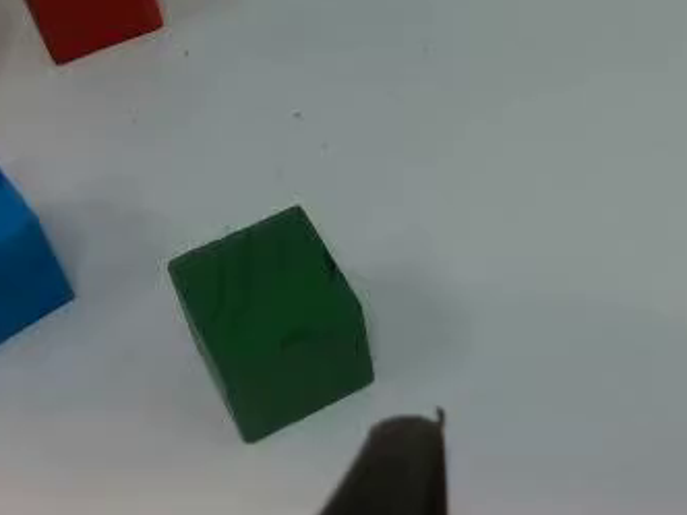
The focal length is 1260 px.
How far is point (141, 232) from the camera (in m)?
0.48
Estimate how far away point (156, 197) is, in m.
0.49
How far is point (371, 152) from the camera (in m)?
0.51
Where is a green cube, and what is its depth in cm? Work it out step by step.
Position in the image: (270, 305)
Endpoints: (234, 233), (318, 408)
Span in the image = √((318 - 234)² + (408 - 233)²) = 194 px
Actual span ≈ 6.6 cm
Distance from the camera = focal length · actual span / span in the image = 1260 · 6.6 / 194 = 42.9 cm
